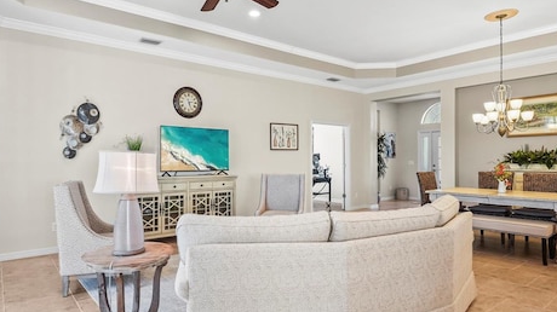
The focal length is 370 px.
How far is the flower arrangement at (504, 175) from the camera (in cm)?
463.3
